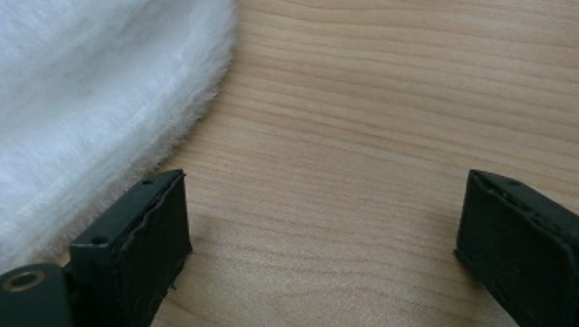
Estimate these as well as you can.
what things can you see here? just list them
fuzzy white item, wooden surface, black gripper fingers
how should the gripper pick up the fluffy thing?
pinch a fold of it gently
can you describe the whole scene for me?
a light wood-grain surface fills most of the view, with a soft, furry white item lying at the upper left. two black gripper fingers reach in from the lower left and right, with nothing held between them.
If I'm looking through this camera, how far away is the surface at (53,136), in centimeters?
9.8
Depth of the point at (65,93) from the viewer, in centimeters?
10.3
